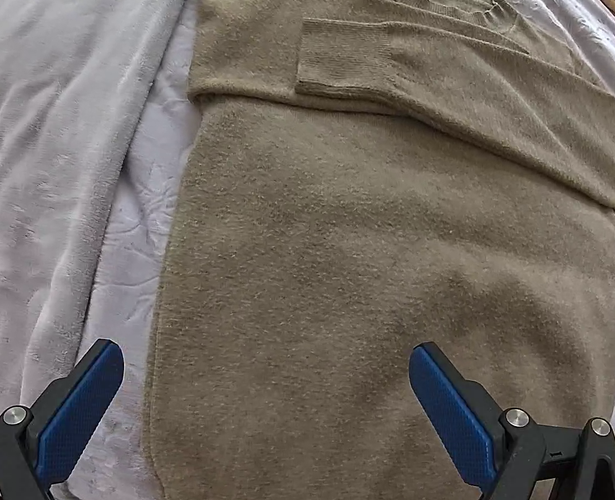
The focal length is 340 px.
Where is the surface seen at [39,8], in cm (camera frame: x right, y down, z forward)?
(-30.3, -28.8, 23.1)

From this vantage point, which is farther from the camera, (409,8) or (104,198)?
(409,8)

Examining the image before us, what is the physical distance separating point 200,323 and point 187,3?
0.942 feet

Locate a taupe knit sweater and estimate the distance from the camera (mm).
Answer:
[372, 254], 227 mm

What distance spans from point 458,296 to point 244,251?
15.2 centimetres

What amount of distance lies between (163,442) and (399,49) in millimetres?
349

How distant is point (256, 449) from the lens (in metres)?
0.186

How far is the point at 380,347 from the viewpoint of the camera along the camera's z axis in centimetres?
21.6

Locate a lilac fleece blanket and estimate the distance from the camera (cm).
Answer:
(11, 142), 21.1 cm

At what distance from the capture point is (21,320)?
198mm

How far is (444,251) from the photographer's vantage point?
232 mm

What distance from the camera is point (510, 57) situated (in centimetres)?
25.6

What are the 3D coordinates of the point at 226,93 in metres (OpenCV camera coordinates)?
(-0.060, -0.119, 0.237)

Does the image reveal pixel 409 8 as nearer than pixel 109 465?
No

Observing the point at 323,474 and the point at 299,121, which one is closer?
the point at 323,474

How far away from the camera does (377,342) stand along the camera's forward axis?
21.6cm

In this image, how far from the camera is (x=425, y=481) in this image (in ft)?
0.626

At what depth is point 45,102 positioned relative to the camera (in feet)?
0.722

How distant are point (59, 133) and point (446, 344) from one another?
1.127 feet
